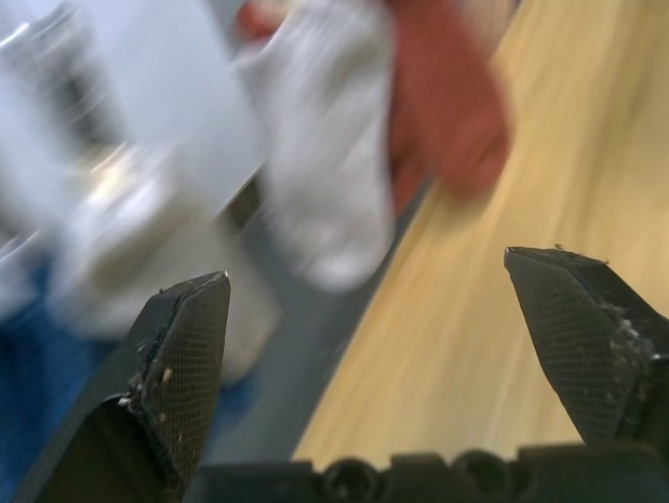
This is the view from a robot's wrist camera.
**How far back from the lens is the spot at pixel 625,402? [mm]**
64 mm

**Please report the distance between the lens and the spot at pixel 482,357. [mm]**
292 mm

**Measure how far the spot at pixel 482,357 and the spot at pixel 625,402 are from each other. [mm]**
240 mm

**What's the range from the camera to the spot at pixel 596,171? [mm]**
362 mm

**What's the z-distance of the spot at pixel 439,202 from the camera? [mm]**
372 mm

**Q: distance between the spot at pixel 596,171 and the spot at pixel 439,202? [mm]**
137 mm

